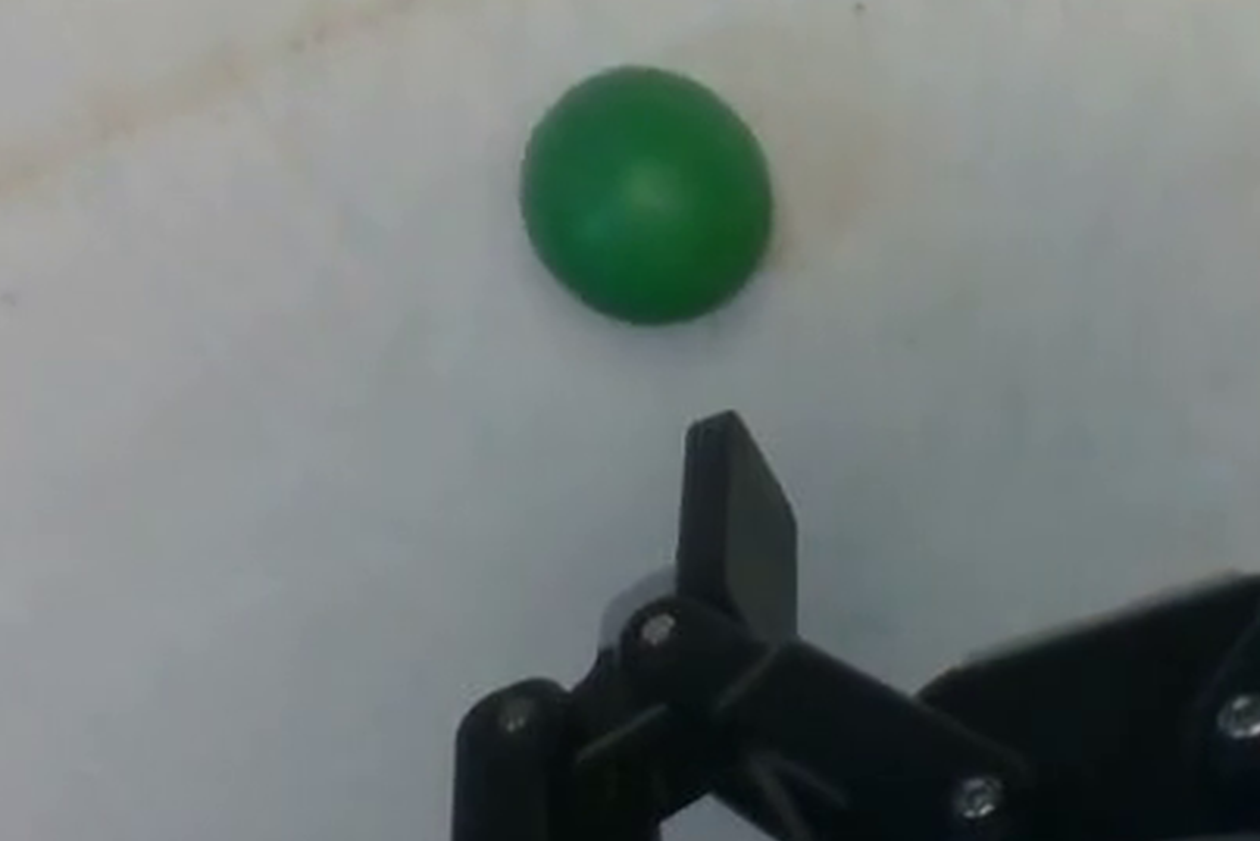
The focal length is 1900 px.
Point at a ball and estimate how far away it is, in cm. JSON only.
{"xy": [645, 192], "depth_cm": 31.4}
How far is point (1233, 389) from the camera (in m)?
0.36
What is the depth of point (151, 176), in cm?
35.7
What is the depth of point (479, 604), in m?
0.39
